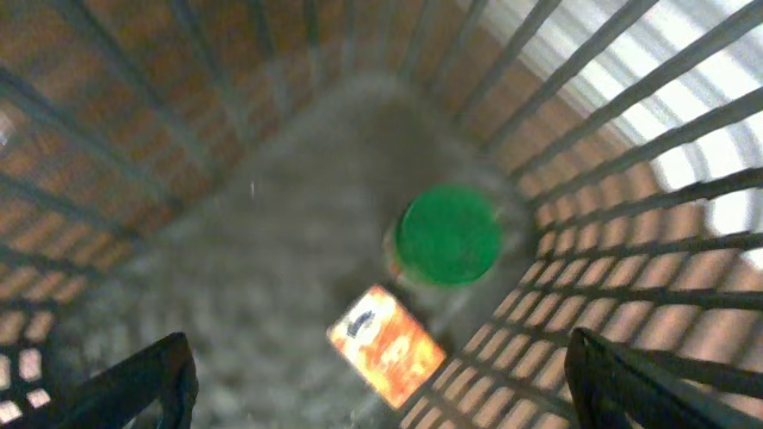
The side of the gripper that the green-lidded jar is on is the right.
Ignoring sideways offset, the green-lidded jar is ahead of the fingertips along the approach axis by 145 millimeters.
